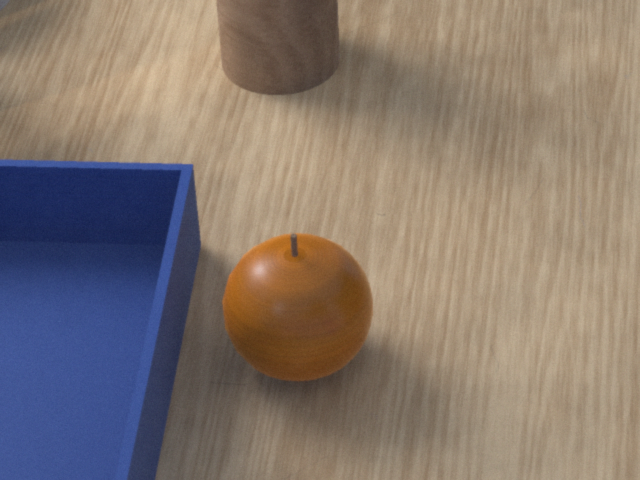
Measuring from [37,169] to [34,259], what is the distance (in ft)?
0.141

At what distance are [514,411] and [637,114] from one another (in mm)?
206

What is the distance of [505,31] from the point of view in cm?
103.7

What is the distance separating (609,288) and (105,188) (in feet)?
0.722

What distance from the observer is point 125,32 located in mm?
1049

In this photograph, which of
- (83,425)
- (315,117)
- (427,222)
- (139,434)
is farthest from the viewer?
(315,117)

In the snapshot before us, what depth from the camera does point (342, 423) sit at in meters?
0.835

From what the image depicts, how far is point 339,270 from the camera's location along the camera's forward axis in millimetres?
828

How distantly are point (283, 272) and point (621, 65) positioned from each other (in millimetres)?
266

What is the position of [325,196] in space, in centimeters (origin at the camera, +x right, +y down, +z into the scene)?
(0.2, -2.0, 94.4)

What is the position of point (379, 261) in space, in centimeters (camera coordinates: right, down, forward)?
(2.6, 0.9, 90.9)

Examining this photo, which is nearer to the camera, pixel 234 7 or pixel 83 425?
pixel 83 425

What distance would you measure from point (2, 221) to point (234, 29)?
15.2 cm

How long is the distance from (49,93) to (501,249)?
24.4 cm

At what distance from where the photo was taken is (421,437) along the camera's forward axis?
0.828 meters

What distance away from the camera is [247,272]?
83.0 cm

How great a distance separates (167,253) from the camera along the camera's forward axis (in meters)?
0.849

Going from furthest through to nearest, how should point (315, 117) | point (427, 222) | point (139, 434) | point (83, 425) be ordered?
point (315, 117), point (427, 222), point (83, 425), point (139, 434)

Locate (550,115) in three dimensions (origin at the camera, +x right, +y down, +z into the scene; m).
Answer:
(0.108, -0.059, 0.983)

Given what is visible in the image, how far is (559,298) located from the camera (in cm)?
88.7

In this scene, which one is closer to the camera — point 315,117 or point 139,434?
point 139,434

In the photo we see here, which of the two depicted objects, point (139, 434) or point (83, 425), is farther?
point (83, 425)

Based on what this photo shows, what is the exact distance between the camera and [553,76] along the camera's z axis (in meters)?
1.007
